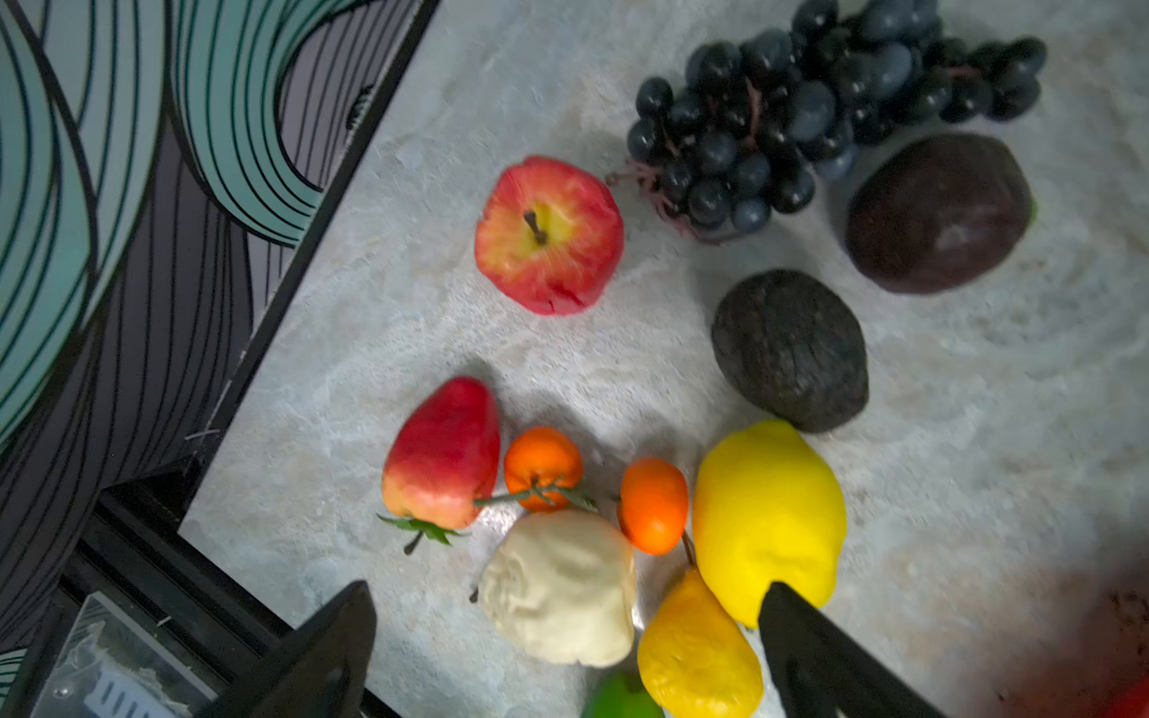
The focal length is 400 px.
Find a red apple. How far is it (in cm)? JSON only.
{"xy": [548, 237], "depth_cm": 16.9}
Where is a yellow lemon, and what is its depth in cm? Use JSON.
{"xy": [768, 492], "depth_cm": 17.2}
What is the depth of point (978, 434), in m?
0.206
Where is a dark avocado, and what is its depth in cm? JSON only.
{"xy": [787, 340], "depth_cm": 16.5}
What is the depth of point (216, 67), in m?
0.212
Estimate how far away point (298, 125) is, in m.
0.265
